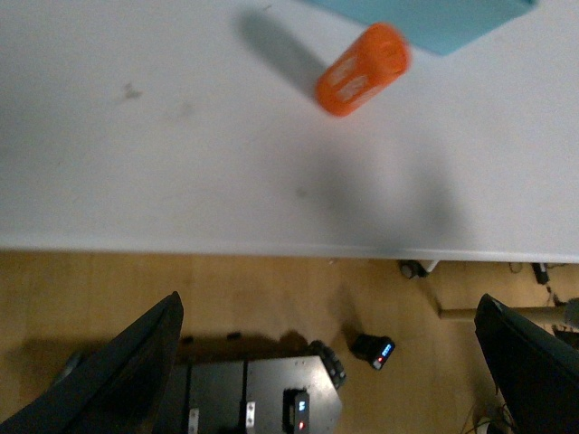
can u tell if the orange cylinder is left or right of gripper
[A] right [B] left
A
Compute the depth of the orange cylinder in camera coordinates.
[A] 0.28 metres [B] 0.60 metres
A
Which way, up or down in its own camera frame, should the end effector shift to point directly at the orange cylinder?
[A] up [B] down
A
